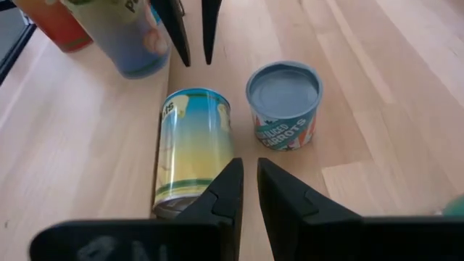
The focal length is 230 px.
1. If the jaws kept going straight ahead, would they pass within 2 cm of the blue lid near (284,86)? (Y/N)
N
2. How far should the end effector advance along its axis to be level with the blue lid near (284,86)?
11.6 cm
